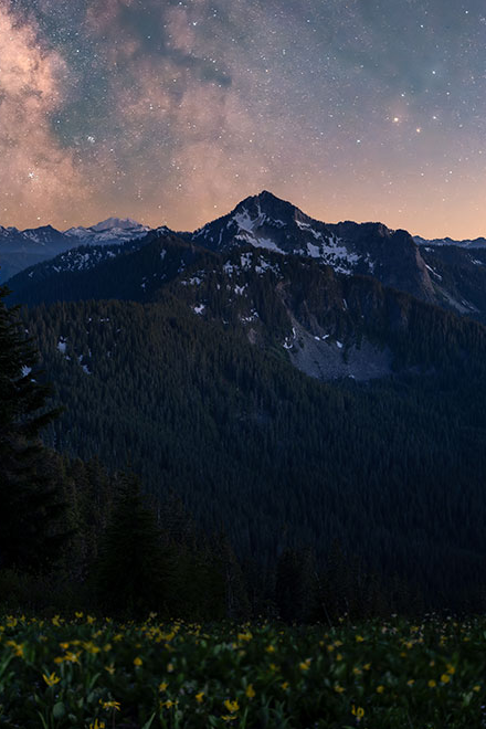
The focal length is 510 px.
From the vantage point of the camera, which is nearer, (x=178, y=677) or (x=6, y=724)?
(x=6, y=724)

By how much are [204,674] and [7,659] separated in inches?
77.8

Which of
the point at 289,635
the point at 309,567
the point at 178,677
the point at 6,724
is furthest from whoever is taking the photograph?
the point at 309,567

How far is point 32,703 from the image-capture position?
4.53 meters

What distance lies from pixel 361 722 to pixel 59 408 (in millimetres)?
20612

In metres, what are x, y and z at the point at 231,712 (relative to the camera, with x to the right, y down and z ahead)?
(-0.12, 3.07, 4.93)

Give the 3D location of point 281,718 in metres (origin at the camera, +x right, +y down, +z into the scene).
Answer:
(0.32, 3.03, 4.80)

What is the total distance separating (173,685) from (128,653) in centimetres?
93

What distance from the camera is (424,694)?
5.52m

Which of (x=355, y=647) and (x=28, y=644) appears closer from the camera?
(x=28, y=644)

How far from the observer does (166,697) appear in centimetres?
499

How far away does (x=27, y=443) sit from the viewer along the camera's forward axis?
22.2m

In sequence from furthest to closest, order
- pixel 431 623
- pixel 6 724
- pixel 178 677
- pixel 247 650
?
pixel 431 623 → pixel 247 650 → pixel 178 677 → pixel 6 724

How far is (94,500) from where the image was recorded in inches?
3009

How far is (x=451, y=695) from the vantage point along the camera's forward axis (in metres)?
5.54

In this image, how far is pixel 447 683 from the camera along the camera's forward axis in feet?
19.0

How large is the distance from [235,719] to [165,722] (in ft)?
2.18

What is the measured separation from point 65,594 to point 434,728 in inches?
442

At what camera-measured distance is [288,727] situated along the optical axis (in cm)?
477

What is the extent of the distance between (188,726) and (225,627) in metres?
4.65

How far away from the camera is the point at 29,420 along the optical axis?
2236 centimetres

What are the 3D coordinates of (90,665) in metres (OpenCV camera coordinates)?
(-1.51, 2.91, 5.31)

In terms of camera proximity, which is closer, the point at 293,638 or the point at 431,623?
the point at 293,638
